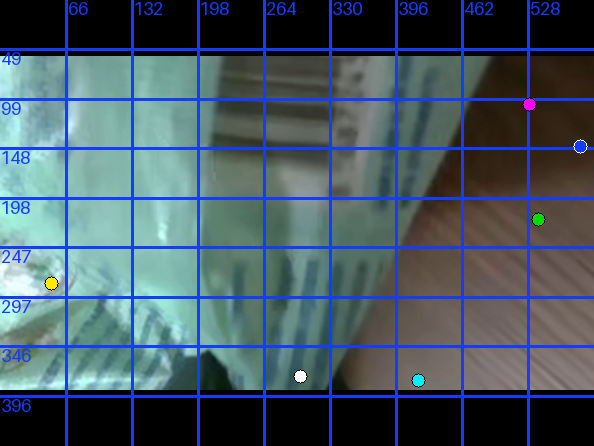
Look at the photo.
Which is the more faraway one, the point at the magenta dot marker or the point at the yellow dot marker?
point at the yellow dot marker
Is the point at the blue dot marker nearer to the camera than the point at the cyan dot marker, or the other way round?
point at the blue dot marker
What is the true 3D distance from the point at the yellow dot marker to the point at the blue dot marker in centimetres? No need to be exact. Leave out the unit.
10
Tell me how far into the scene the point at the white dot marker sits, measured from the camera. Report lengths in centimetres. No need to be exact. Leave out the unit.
8
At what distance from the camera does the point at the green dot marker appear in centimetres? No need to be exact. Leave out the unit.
10
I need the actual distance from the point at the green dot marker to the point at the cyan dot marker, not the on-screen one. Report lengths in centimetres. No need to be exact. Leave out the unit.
4
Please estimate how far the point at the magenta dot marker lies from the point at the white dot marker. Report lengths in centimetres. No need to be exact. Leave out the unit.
5
